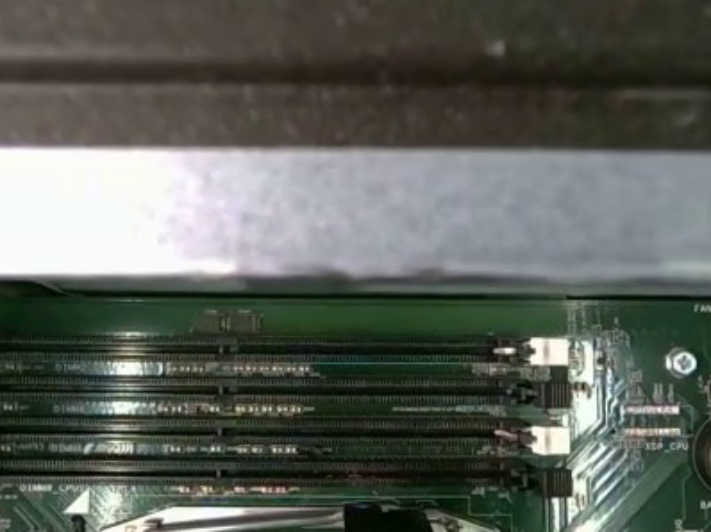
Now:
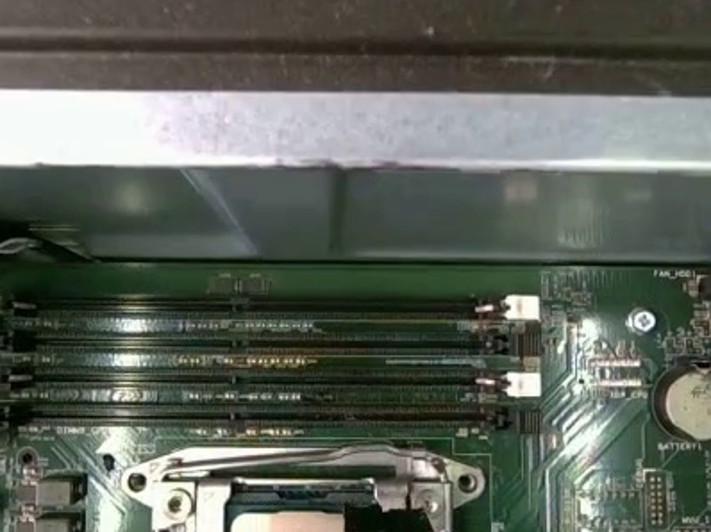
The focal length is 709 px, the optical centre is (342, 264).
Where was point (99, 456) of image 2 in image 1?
[67, 517]
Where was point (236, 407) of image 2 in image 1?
[223, 463]
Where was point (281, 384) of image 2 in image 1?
[274, 436]
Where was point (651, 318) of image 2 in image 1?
[691, 360]
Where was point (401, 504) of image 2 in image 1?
out of view
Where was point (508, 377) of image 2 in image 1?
[532, 431]
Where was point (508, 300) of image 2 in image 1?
[532, 343]
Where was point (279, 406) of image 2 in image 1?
[272, 461]
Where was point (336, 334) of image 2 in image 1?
[336, 379]
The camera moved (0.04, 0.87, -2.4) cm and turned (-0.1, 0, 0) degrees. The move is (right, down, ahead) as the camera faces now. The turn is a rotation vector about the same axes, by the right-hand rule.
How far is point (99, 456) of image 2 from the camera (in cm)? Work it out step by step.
Match in image 1: (67, 517)
Lens distortion: small
Without the rotation = (67, 517) rotated by (0.1, 0, 0) degrees = (67, 516)
Disparity in y = 516 − 456 = 60 px
Pixels from centre = 516 − 264 = 252 px
Depth = (focal length × move down − pixels from centre × move ahead) ÷ disparity = (709 × 0.87 − 252 × (-2.4)) ÷ 60 = (616.83 − (-604.8)) ÷ 60 = 1221.63 ÷ 60 = 20.4 cm
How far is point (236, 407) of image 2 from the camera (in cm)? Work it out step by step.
Match in image 1: (223, 463)
Lens distortion: small
Without the rotation = (223, 463) rotated by (0.1, 0, 0) degrees = (223, 462)
Disparity in y = 462 − 407 = 55 px
Pixels from centre = 462 − 264 = 198 px
Depth = (focal length × move down − pixels from centre × move ahead) ÷ disparity = (709 × 0.87 − 198 × (-2.4)) ÷ 55 = (616.83 − (-475.2)) ÷ 55 = 1092.03 ÷ 55 = 19.9 cm
